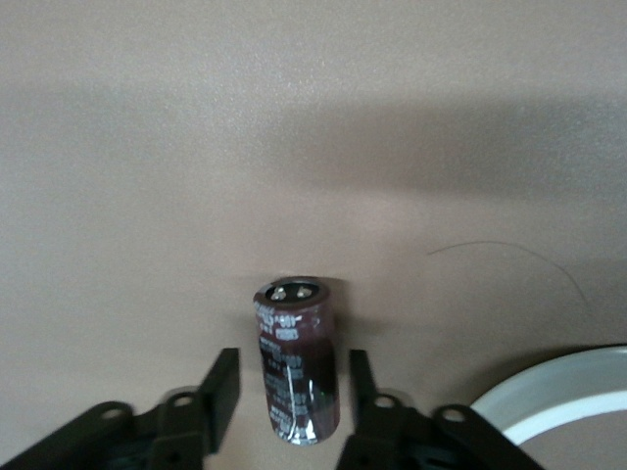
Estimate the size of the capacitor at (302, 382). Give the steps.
Actual size ~ 6.6 cm
Edges: (289, 277), (310, 445)
Size in the image = sqrt((310 - 289)**2 + (445 - 277)**2) = 169 px
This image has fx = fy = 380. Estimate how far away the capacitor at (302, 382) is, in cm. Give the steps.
Distance = focal length * actual size / size in the image = 380 * 6.6 / 169 = 14.8 cm
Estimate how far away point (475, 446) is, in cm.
9.4
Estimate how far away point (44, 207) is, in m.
0.17
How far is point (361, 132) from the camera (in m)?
0.14
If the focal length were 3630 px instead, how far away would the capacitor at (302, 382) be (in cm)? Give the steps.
Distance = focal length * actual size / size in the image = 3630 * 6.6 / 169 = 141.8 cm
